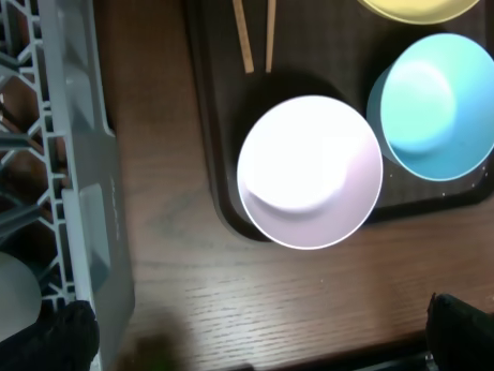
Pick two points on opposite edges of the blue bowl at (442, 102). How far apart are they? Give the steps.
Real size: about 12.2 cm
Edges: (418, 178), (457, 33)
Apparent size = sqrt((457 - 418)^2 + (178 - 33)^2) = 150 px
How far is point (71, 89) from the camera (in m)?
0.197
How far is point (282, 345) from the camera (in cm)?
34.0
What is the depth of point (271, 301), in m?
0.331
